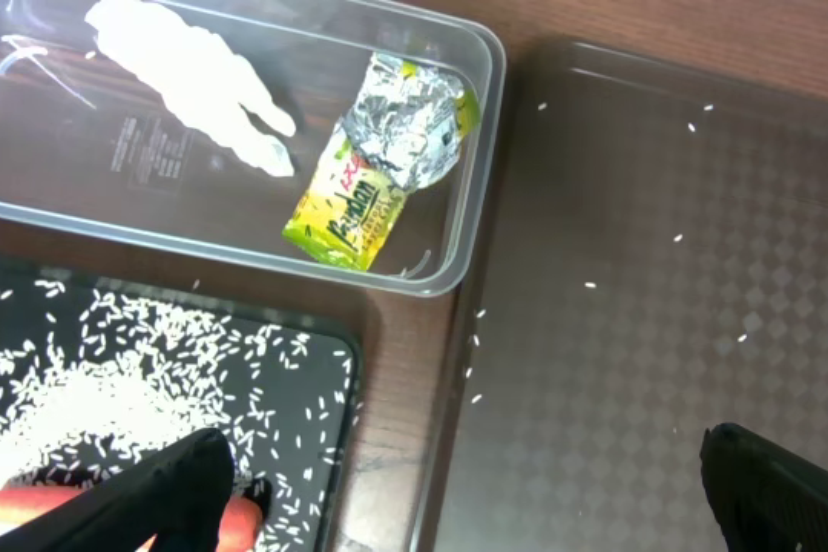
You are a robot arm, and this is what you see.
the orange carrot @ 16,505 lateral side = left
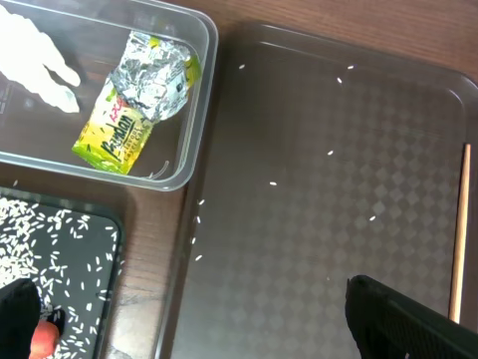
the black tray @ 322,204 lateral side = right
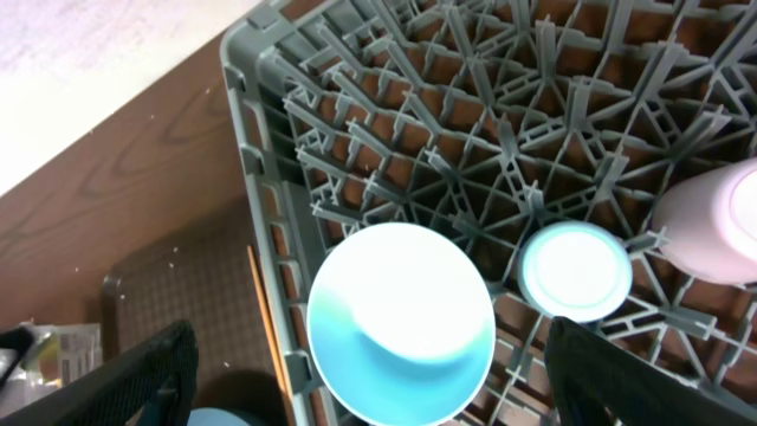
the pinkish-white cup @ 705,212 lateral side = right
